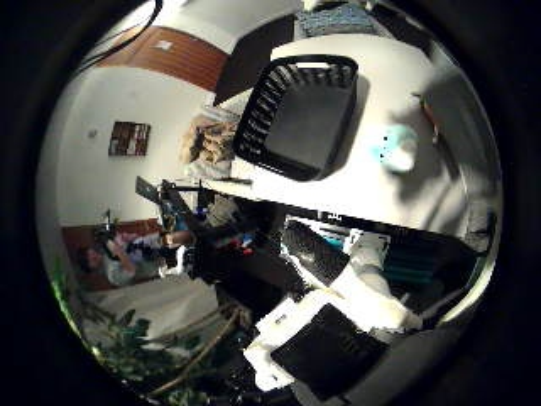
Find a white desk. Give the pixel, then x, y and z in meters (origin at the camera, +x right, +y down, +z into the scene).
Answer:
(338, 181), at (0.203, -0.051, 0.333)

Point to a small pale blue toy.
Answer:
[394, 148]

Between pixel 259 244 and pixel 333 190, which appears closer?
pixel 333 190

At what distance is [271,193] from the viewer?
1.516 feet

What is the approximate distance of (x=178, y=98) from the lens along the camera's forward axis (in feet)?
5.335

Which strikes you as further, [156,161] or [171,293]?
[156,161]

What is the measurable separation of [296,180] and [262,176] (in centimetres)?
23.7

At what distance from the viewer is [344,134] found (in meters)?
0.282

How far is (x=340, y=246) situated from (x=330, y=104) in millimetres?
460

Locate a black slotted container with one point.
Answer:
(298, 114)

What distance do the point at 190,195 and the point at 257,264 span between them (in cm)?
186.2

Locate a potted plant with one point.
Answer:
(127, 356)

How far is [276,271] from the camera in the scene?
129.1 cm

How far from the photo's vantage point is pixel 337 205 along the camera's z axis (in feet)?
1.110

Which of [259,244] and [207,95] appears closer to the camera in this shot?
[259,244]

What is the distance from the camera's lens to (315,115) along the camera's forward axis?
0.350m

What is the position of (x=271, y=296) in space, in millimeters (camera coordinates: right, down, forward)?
(38, 1072, 1193)

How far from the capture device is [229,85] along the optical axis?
1.832 meters

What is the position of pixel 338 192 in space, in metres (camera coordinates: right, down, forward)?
(0.203, -0.022, 0.334)

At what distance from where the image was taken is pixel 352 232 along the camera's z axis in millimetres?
340

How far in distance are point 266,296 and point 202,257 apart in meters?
0.902
